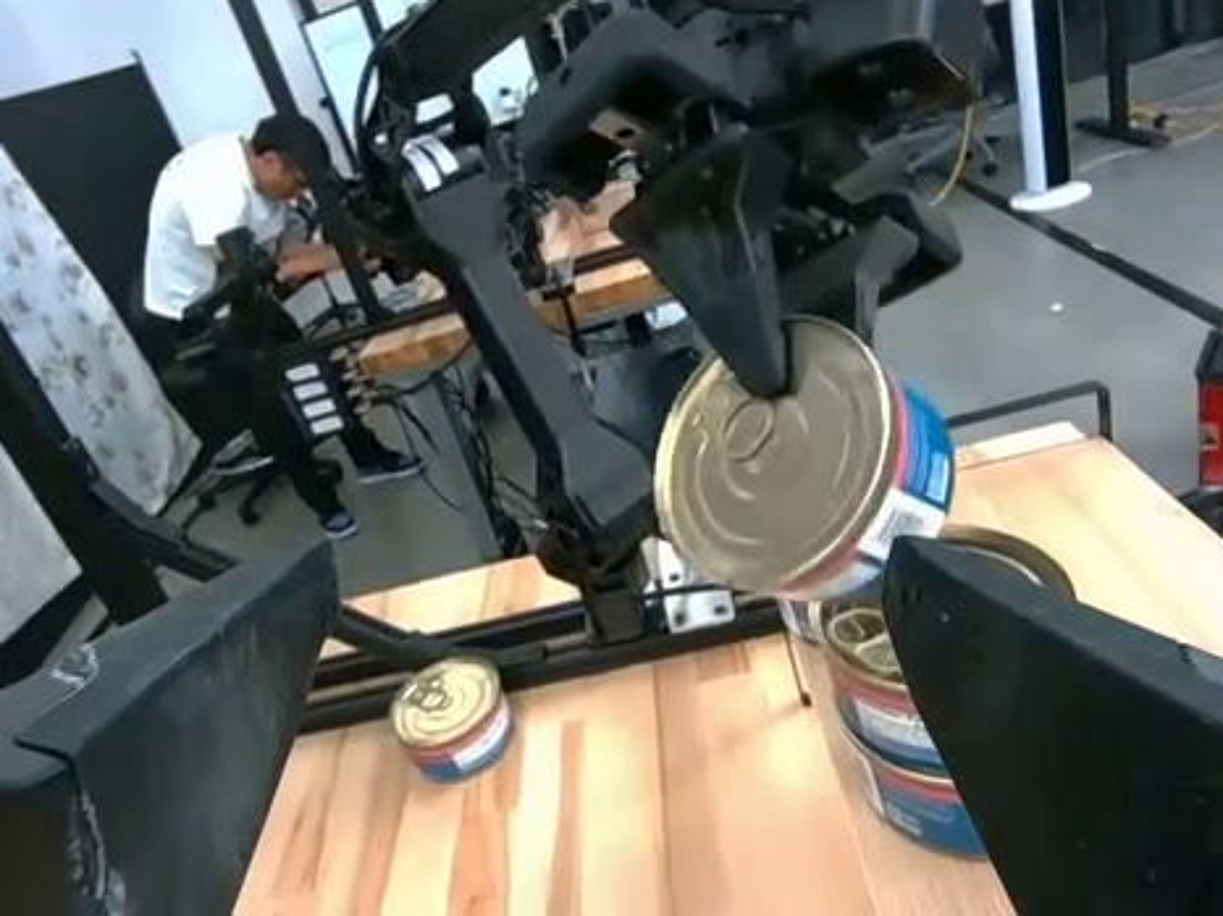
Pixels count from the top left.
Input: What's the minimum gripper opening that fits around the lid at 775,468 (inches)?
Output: 3.1 inches.
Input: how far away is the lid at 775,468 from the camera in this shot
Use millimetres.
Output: 250 millimetres.
